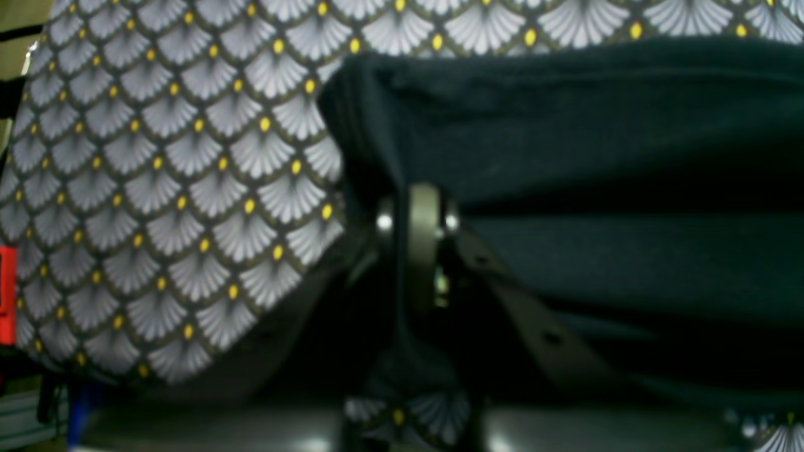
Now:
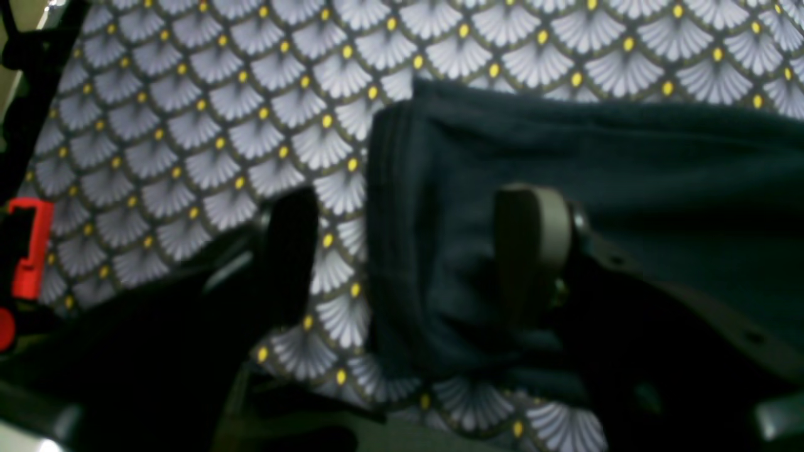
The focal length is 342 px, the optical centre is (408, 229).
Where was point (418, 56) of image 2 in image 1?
[354, 39]
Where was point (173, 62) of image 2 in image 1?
[105, 86]
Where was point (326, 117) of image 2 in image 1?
[264, 119]
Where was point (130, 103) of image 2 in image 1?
[69, 136]
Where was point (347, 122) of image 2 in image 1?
[287, 122]
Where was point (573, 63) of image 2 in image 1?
[525, 20]
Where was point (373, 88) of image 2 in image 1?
[310, 81]
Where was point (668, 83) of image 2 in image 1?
[636, 25]
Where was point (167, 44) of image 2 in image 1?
[99, 69]
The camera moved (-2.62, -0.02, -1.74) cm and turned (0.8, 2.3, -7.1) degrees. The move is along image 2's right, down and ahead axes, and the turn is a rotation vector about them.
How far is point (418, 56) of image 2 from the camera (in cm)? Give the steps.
Match in image 1: (354, 39)
Lens distortion: small
Corrected for the turn = (354, 39) rotated by (-0.8, -2.3, 7.1) degrees = (364, 38)
Shift in x = 364 - 418 = -54 px
Pixels from centre = 364 - 408 = -44 px
Depth = (focal length * move right - pixels from centre * move ahead) / shift = (342 * (-2.62) - (-44) * (-1.74)) / (-54) = (-896.04 - 76.56) / (-54) = -972.6 / (-54) = 18.0 cm
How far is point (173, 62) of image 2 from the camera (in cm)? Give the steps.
Match in image 1: (105, 86)
Lens distortion: small
Corrected for the turn = (105, 86) rotated by (-0.8, -2.3, 7.1) degrees = (102, 48)
Shift in x = 102 - 173 = -71 px
Pixels from centre = 102 - 408 = -306 px
Depth = (focal length * move right - pixels from centre * move ahead) / shift = (342 * (-2.62) - (-306) * (-1.74)) / (-71) = (-896.04 - 532.44) / (-71) = -1428.48 / (-71) = 20.1 cm
